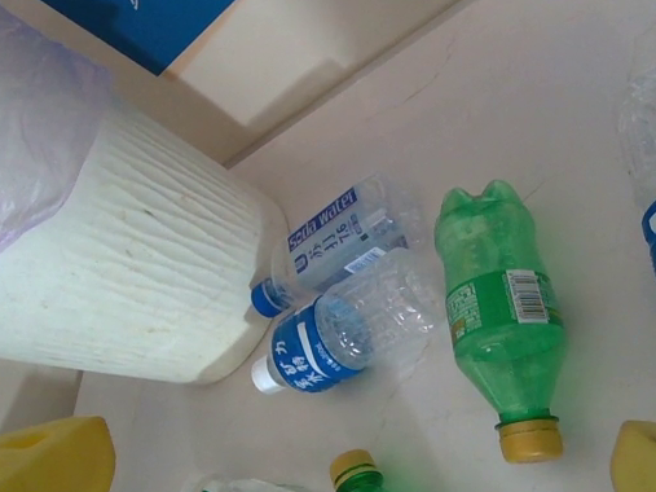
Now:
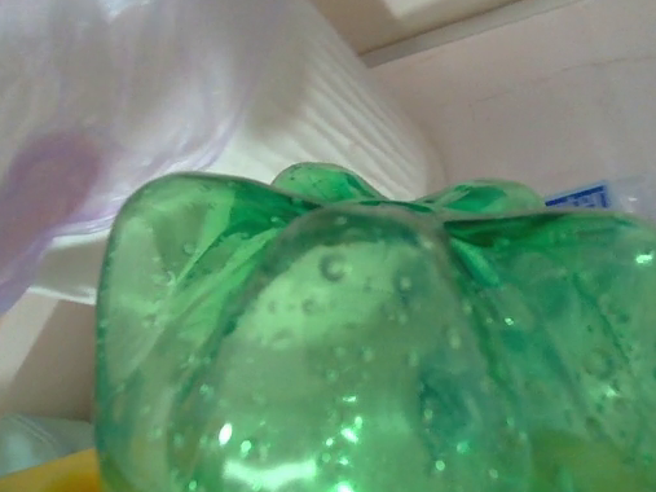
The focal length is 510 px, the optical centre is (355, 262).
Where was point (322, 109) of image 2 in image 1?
[151, 173]
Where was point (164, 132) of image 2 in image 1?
[23, 190]
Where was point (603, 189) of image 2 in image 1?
[352, 185]
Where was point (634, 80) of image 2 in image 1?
[389, 122]
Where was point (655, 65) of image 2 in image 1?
[398, 109]
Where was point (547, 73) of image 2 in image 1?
[341, 133]
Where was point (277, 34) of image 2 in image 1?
[102, 127]
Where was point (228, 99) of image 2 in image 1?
[67, 166]
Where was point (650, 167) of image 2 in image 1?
[404, 172]
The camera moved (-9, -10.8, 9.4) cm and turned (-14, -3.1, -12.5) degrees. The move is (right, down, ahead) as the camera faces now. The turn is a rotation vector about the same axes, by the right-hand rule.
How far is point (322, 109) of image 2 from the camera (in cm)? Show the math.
Match in image 1: (151, 173)
Lens distortion: small
Corrected for the turn = (151, 173) rotated by (14, 3.1, 12.5) degrees = (206, -3)
Parallax in x = 206 - 322 = -116 px
Pixels from centre = 206 - 355 = -149 px
Depth = (focal length * move right - pixels from centre * move ahead) / parallax = (510 * (-9) - (-149) * 9.4) / (-116) = (-4590 - (-1400.6)) / (-116) = -3189.4 / (-116) = 27.5 cm
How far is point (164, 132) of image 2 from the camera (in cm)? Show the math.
Match in image 1: (23, 190)
Lens distortion: small
Corrected for the turn = (23, 190) rotated by (14, 3.1, 12.5) degrees = (73, -12)
Parallax in y = -12 - 132 = -144 px
Pixels from centre = -12 - 262 = -274 px
Depth = (focal length * move down - pixels from centre * move ahead) / parallax = (510 * (-10.8) - (-274) * 9.4) / (-144) = (-5508 - (-2575.6)) / (-144) = -2932.4 / (-144) = 20.4 cm
